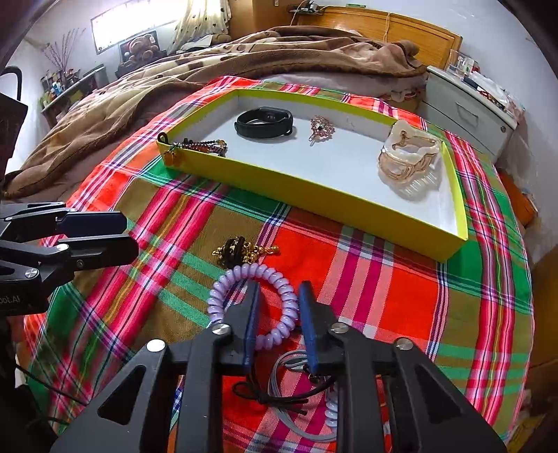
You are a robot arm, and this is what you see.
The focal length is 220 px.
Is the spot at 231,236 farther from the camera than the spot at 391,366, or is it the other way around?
The spot at 231,236.
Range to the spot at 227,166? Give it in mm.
154 millimetres.
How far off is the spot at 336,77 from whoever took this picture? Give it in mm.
470 millimetres.
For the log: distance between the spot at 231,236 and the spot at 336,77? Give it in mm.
580 millimetres.
